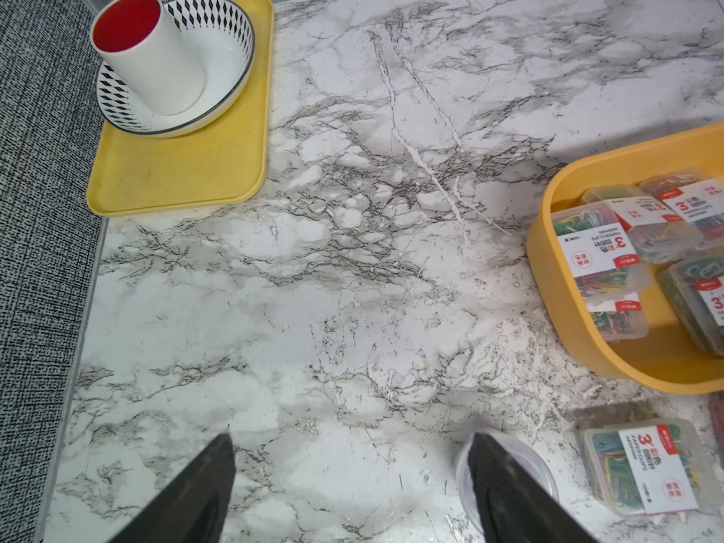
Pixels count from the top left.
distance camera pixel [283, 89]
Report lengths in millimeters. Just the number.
373
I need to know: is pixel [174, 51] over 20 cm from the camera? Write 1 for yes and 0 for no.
1
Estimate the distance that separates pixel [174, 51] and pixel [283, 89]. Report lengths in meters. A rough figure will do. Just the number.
0.12
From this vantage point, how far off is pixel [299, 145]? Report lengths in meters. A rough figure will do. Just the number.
0.35
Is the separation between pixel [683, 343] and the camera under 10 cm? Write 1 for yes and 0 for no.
0
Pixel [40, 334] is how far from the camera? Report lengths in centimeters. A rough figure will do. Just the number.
32
